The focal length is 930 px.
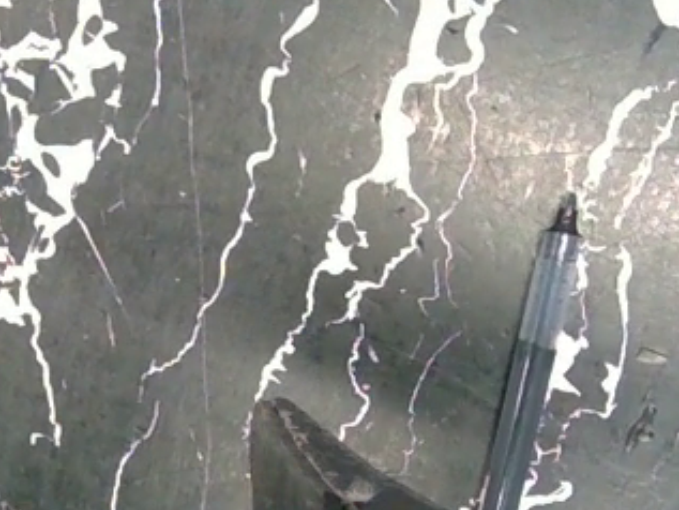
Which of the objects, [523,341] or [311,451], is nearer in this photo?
[311,451]

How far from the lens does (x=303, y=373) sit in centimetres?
27.1

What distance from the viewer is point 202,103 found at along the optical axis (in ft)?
0.901

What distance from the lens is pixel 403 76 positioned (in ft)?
0.875

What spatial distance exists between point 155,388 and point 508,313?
0.340ft

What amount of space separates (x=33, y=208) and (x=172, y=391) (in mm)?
73

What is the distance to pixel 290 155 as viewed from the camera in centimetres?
27.1

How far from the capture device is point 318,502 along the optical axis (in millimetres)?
96

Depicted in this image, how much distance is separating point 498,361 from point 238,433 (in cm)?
7.6

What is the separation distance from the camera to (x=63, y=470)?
283mm

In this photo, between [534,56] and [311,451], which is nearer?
[311,451]

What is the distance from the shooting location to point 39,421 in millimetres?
284

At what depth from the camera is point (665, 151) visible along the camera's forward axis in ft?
0.845

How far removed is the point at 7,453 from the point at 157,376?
0.059 m

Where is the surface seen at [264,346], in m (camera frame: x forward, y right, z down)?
(0.273, -0.022, 0.027)

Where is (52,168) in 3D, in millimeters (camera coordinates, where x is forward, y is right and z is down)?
(282, -90, -28)

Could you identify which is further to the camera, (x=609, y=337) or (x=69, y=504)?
(x=69, y=504)

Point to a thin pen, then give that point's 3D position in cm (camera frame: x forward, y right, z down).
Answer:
(530, 371), at (25.8, 4.8, 3.1)
